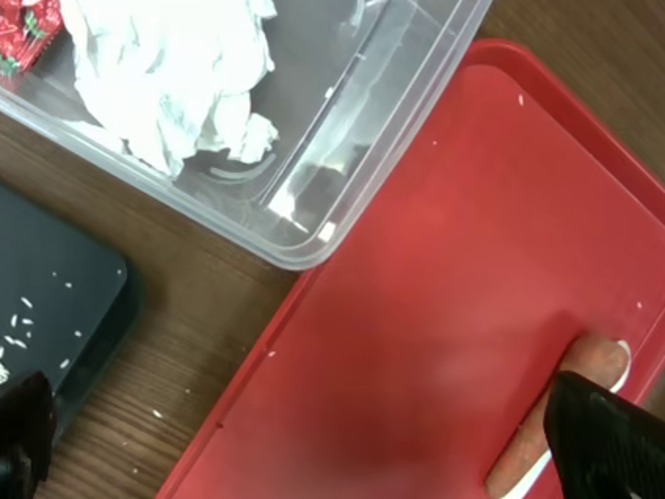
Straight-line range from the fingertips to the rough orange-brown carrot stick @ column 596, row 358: 34 centimeters.
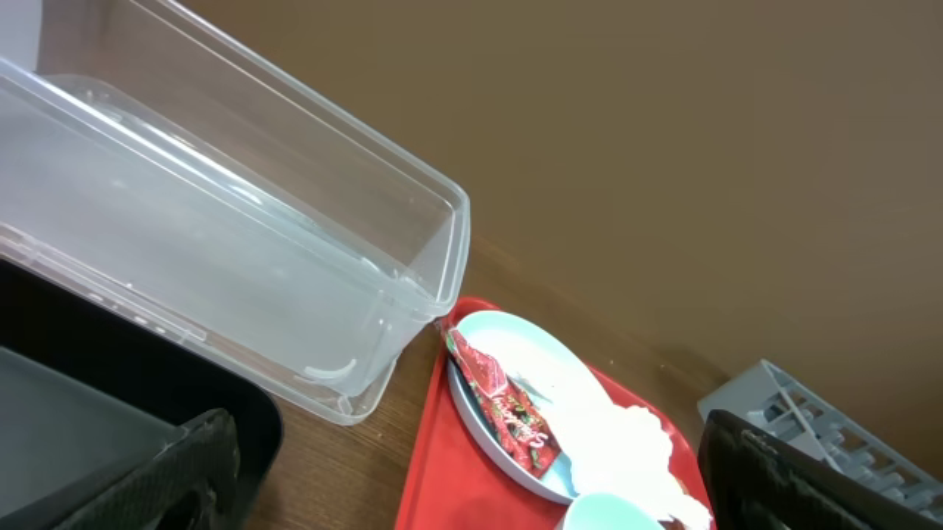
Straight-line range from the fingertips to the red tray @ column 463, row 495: 23 centimeters.
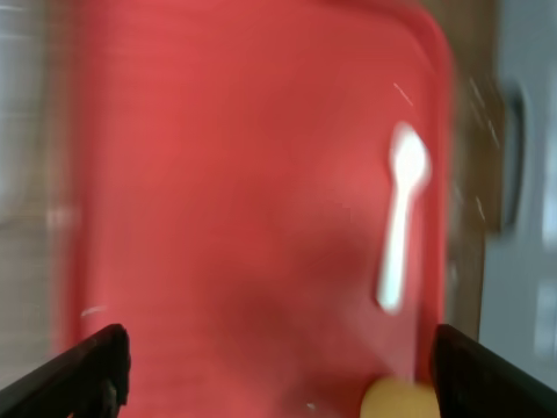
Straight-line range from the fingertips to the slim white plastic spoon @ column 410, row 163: 27 centimeters.
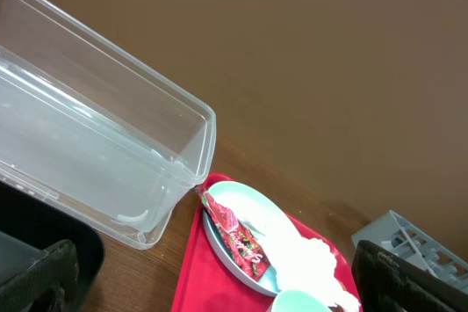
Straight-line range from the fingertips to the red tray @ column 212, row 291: 23 centimeters.
